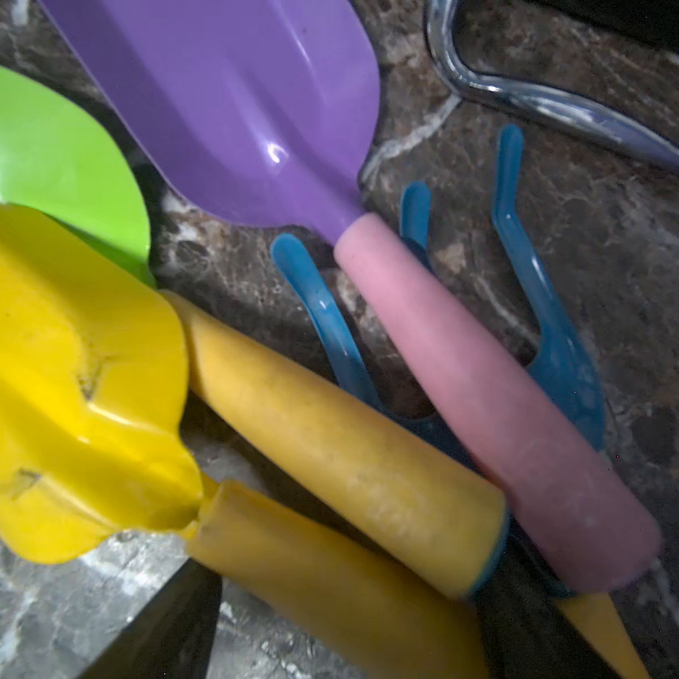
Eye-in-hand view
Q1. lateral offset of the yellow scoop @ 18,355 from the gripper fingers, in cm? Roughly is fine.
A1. left 7

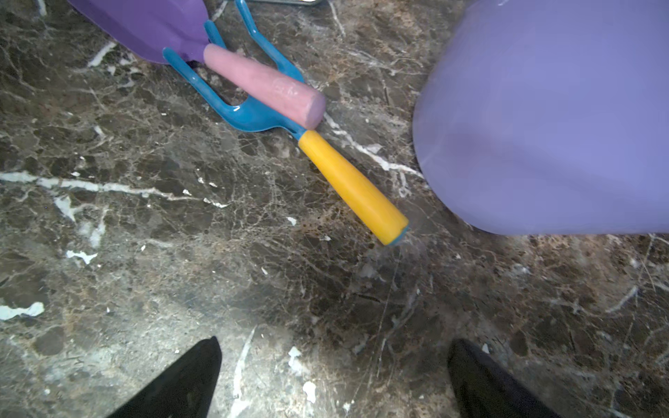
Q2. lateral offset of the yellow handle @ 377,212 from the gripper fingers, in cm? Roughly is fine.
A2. right 3

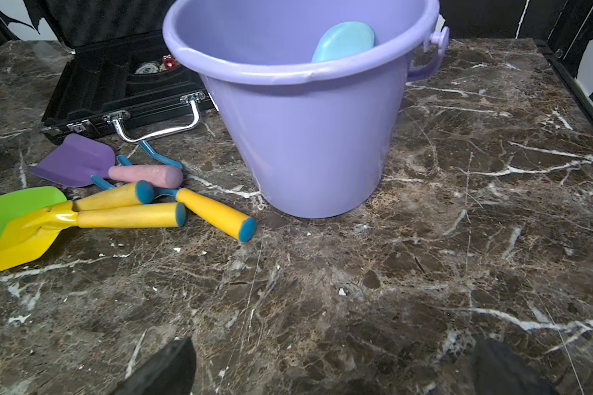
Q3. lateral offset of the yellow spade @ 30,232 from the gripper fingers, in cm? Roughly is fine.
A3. left 30

